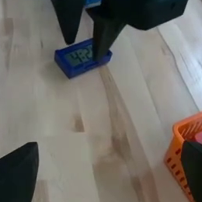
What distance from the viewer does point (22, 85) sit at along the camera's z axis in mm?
282

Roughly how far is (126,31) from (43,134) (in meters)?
0.198

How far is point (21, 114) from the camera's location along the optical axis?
10.32 inches

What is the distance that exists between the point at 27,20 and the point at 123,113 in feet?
0.589

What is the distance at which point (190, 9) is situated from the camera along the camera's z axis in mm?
432

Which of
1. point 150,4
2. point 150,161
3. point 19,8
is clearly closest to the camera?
point 150,4

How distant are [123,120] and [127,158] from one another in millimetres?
45

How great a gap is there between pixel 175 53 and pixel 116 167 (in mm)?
194

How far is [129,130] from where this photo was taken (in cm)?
27.9

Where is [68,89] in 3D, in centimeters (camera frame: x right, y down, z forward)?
(-3.7, -1.3, 29.2)

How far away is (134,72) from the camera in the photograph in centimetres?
32.7

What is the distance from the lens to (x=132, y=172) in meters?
0.252

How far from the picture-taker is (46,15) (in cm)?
35.1

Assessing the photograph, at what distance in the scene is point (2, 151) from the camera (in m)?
0.237

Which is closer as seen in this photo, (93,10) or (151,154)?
(93,10)

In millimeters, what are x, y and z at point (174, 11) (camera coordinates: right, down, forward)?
(60, -73, 211)

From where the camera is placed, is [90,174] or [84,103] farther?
[84,103]

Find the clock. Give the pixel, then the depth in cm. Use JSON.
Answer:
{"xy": [82, 55], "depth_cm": 30.6}
